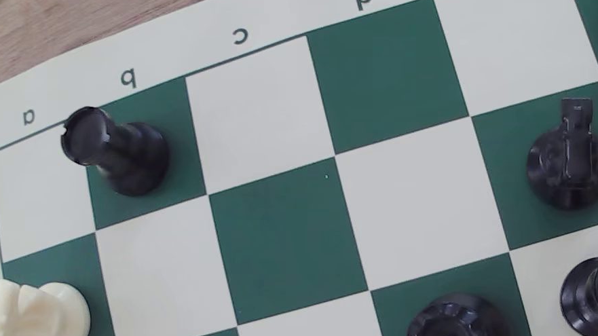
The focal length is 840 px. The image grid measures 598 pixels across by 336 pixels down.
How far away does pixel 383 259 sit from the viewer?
8.48 inches

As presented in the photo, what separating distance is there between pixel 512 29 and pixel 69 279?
0.145 m

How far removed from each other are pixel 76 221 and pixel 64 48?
0.188 feet

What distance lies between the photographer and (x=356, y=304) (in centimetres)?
21.5

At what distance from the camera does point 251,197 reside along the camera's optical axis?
0.228m

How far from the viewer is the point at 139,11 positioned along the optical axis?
0.825ft

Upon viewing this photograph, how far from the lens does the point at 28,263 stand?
24.2 centimetres

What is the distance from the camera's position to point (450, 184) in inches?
8.48

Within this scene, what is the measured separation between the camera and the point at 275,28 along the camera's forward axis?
238mm

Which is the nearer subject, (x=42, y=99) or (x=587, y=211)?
(x=587, y=211)

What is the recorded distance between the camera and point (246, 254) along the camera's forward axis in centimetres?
22.5

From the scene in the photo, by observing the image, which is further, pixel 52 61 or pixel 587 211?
pixel 52 61

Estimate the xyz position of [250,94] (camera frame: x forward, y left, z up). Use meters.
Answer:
(0.235, 0.014, 0.021)

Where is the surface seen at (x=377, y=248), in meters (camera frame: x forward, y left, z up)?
(0.216, -0.020, -0.021)

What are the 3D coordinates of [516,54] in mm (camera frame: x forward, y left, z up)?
(219, -58, 31)

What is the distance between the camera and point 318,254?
22.0 cm

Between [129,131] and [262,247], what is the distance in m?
0.048

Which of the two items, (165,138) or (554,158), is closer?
(554,158)

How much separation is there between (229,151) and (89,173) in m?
0.045

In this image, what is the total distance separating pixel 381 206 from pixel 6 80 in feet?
0.436

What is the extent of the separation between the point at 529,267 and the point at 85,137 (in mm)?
119
